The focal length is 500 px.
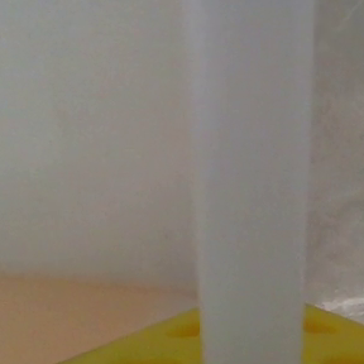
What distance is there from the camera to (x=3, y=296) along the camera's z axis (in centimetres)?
15.8

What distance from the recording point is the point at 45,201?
0.486ft

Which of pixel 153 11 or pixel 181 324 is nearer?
pixel 181 324

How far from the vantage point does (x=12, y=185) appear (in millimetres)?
148

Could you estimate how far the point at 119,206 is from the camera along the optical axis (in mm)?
143

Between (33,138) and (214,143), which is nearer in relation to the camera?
(214,143)

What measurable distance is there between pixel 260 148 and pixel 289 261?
12 millimetres

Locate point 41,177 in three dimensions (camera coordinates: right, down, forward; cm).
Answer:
(-3.9, -0.2, 14.5)

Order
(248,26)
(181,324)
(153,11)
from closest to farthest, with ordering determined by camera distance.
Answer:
(248,26)
(181,324)
(153,11)

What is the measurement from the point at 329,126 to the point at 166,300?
0.072 m

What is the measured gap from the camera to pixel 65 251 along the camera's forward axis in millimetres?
154

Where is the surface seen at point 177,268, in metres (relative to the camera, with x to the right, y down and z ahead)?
(-0.001, 0.025, 0.147)

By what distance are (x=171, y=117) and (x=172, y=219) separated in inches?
1.17

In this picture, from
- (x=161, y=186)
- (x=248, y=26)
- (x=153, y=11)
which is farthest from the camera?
(x=161, y=186)

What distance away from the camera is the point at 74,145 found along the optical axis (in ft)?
0.451

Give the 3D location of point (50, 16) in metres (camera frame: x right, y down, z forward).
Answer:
(-0.032, -0.041, 0.123)

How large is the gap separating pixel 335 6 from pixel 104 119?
0.065m

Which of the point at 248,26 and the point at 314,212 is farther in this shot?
the point at 314,212

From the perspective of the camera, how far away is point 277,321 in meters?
0.049

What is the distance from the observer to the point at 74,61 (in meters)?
0.127

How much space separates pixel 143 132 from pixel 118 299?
0.177ft

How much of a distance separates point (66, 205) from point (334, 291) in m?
0.079

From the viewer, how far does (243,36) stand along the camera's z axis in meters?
0.039
